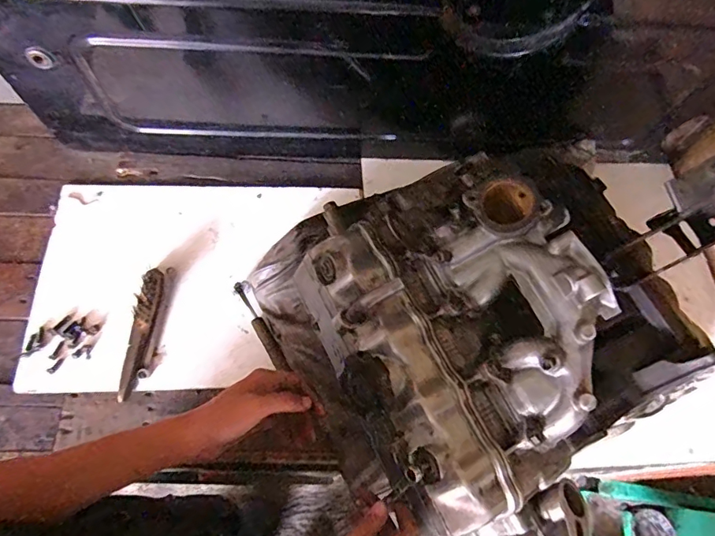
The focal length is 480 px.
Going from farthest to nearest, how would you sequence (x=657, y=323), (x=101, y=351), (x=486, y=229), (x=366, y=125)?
(x=366, y=125) > (x=101, y=351) > (x=657, y=323) > (x=486, y=229)

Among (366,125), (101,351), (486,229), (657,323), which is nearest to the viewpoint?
(486,229)

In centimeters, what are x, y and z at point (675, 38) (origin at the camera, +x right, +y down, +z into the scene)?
(44.9, -32.4, 67.6)

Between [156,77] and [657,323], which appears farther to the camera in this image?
[156,77]

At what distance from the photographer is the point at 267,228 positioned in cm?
83.6

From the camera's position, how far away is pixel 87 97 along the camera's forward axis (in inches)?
32.47

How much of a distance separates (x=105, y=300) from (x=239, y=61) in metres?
0.42

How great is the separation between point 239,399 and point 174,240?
0.44 meters

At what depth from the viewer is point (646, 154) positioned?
895 mm

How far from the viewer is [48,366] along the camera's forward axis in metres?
0.70

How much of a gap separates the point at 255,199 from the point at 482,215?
486 mm

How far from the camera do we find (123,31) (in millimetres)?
639

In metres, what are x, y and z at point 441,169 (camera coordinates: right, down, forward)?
(0.154, -0.179, 0.874)

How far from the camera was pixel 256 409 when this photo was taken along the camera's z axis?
0.46 meters

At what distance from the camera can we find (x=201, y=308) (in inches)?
30.20

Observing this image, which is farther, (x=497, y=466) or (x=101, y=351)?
(x=101, y=351)

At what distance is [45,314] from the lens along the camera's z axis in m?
0.73

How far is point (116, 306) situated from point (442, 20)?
25.15 inches

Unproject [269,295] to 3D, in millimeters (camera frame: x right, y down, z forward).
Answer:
(-136, 43, 743)

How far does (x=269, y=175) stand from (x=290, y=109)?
6.19 inches

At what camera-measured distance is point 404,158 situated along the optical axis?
0.89 metres

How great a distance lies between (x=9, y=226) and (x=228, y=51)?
47.9cm

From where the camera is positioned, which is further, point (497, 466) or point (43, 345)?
point (43, 345)
